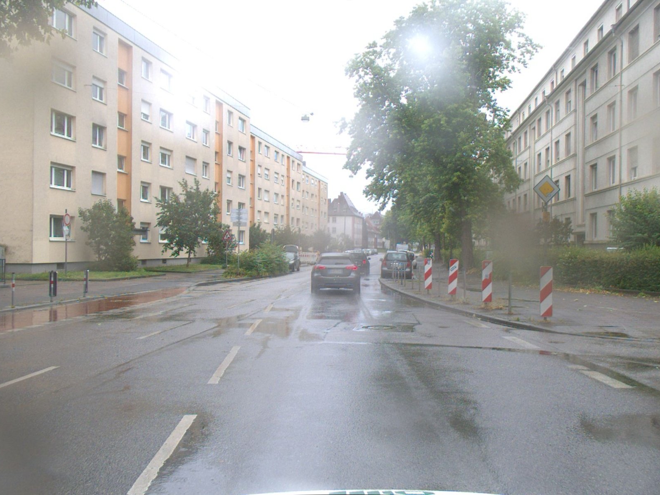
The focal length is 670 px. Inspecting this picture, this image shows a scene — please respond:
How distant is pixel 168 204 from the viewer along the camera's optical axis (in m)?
48.1

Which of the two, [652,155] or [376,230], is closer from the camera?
[376,230]

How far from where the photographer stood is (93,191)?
41129 millimetres

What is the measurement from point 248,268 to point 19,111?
48.8ft

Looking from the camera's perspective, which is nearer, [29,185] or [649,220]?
[649,220]

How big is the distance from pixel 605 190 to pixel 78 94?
104ft

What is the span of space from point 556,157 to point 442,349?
125 ft

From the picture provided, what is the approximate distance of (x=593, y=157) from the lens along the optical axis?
42.3 meters

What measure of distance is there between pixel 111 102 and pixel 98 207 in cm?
740

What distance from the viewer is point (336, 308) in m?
23.0

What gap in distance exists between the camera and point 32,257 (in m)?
35.1

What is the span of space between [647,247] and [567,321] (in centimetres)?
846

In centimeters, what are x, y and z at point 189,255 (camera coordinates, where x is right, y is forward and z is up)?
(-1026, 4880, -52)

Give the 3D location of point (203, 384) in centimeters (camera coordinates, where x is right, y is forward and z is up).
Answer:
(-136, 721, -141)

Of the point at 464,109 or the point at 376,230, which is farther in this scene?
the point at 464,109

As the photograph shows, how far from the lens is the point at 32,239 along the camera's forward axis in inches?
1384

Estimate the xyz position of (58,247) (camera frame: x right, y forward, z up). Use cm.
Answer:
(-1503, 3727, -2)

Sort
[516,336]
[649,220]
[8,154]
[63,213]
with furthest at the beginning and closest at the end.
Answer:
[63,213] → [8,154] → [649,220] → [516,336]

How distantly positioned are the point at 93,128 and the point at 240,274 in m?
12.4

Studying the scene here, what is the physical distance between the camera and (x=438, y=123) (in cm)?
3820

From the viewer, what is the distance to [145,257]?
4785 centimetres

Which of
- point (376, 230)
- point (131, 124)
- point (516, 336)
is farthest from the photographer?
point (131, 124)

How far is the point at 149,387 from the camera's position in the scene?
7270 mm
